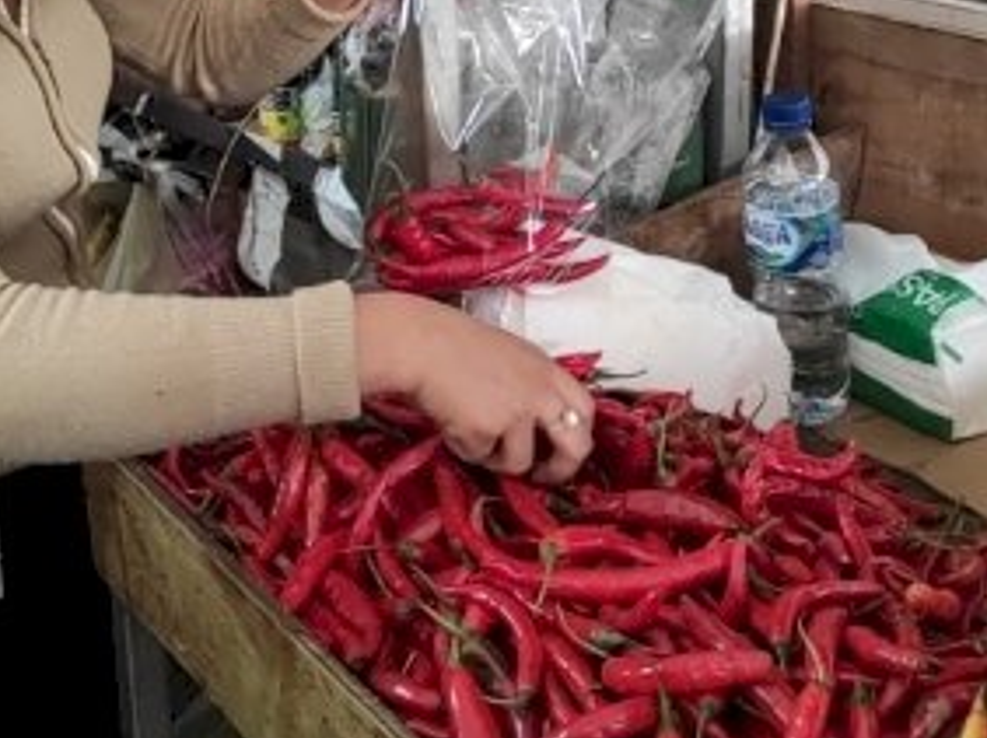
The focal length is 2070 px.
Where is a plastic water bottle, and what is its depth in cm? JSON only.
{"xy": [799, 253], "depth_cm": 138.2}
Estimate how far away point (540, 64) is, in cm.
137.3
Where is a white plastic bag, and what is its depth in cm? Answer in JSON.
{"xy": [656, 330], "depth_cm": 127.4}
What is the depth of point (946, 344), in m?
1.357
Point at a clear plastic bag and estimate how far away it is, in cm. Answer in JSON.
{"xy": [540, 96], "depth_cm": 138.1}
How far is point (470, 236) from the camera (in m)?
1.321
